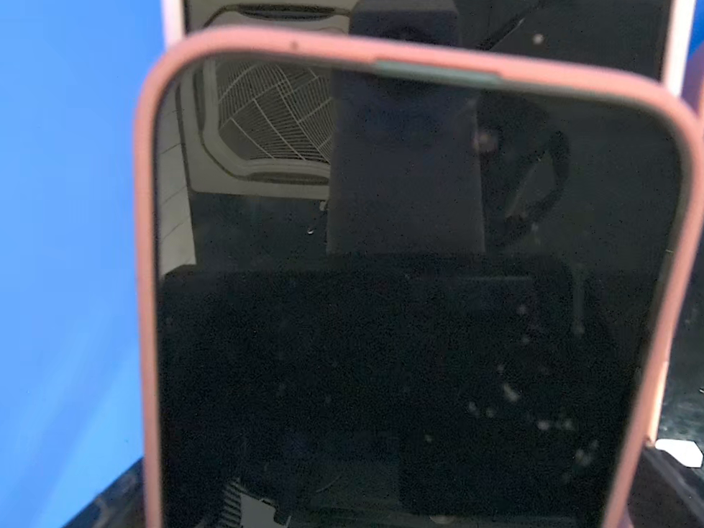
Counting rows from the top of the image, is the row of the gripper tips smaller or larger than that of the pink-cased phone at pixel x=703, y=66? Larger.
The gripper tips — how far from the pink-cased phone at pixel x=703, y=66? Approximately 10.2 cm.
